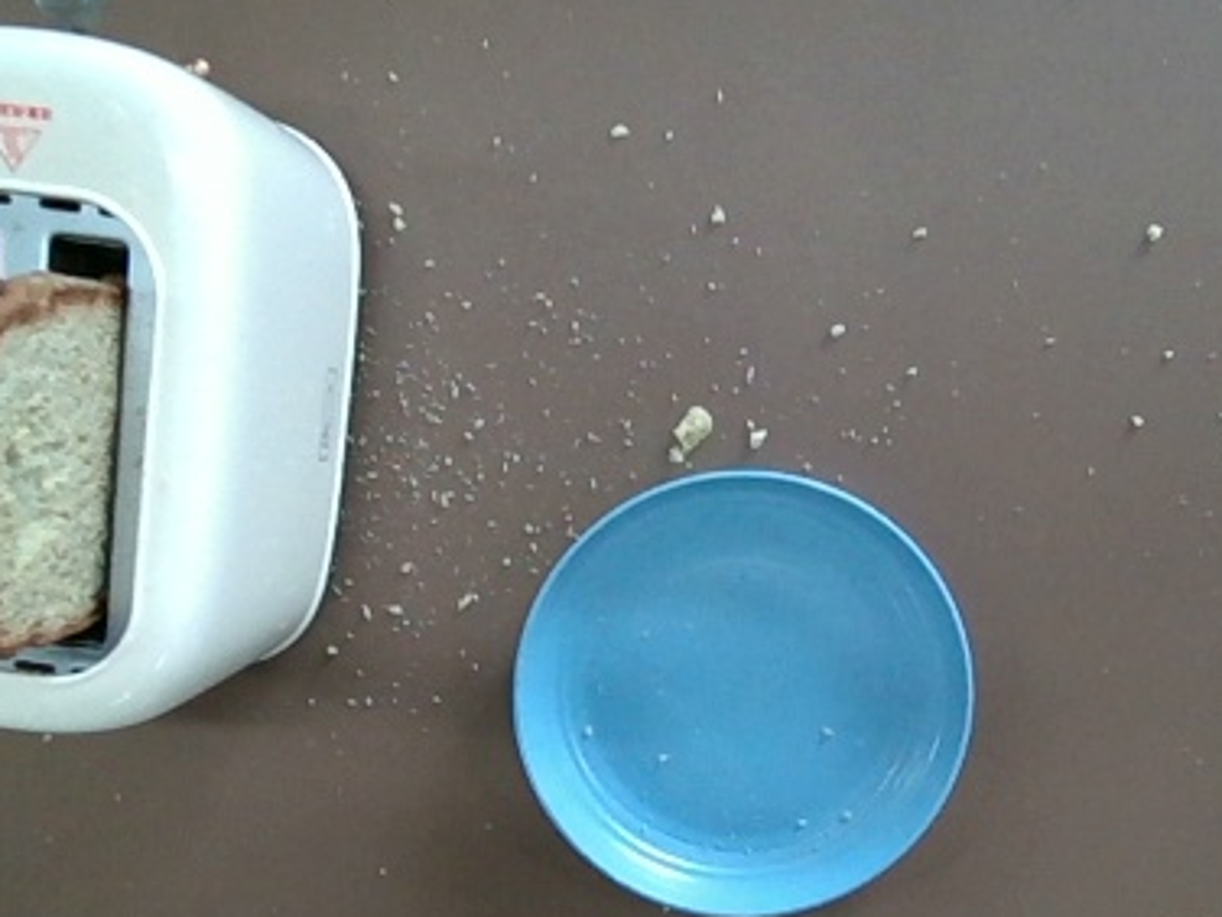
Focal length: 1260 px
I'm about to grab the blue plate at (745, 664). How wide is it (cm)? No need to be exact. The blue plate at (745, 664): about 20 cm.
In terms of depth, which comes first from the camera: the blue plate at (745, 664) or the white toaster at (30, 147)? The white toaster is the nearer one.
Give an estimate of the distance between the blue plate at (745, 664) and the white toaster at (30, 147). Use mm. roughly 336 mm
